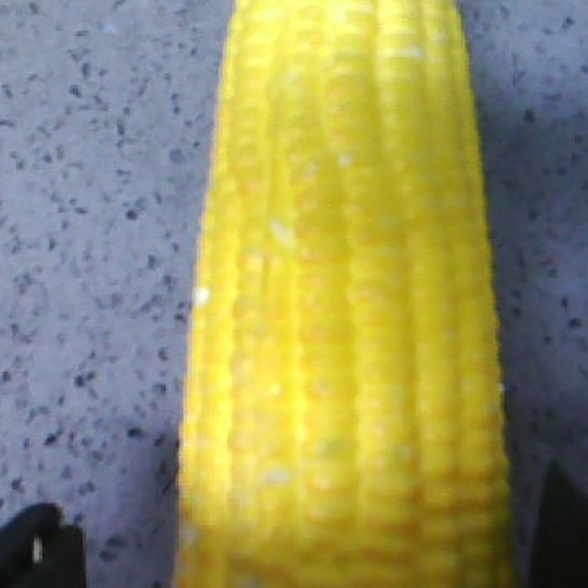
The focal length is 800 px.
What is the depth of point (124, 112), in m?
0.162
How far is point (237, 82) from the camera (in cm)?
12.9
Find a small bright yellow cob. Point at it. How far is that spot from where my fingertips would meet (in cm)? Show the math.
Where the fingertips would meet: at (309, 556), depth ≈ 11.7 cm
Small bright yellow cob: at (346, 574), depth ≈ 10.5 cm
Forward = object depth − fingertip depth = 10.5 − 11.7 = -1.2 cm
Right of the fingertips ≈ 0.5 cm
Down from the fingertips ≈ -0.1 cm
Total distance = √(forward² + right² + down²) = √((-1.2)² + 0.5² + (-0.1)²) = 1.3 cm
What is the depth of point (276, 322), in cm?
11.5
